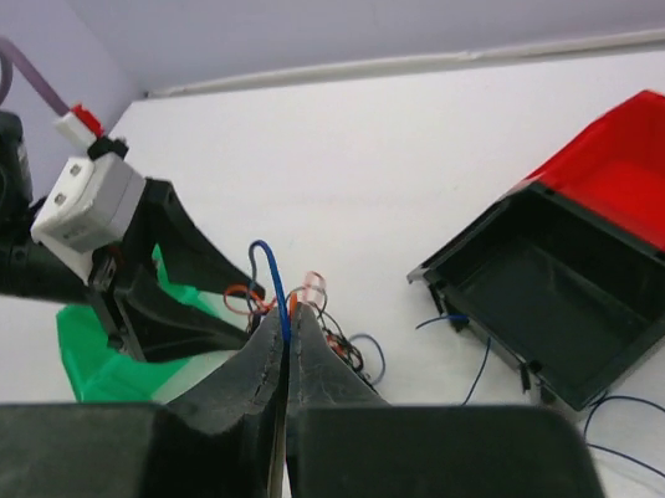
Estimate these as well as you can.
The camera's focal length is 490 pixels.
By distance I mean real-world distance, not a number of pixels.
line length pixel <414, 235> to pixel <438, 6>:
31.4 centimetres.
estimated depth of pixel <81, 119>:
24.2 centimetres.
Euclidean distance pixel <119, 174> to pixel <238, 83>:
62.5 centimetres.
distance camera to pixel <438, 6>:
61.7 centimetres.
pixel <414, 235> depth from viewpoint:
50.3 centimetres.
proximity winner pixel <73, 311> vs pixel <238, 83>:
Pixel <73, 311>.
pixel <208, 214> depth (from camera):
63.7 centimetres.
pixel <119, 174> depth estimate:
24.8 centimetres.
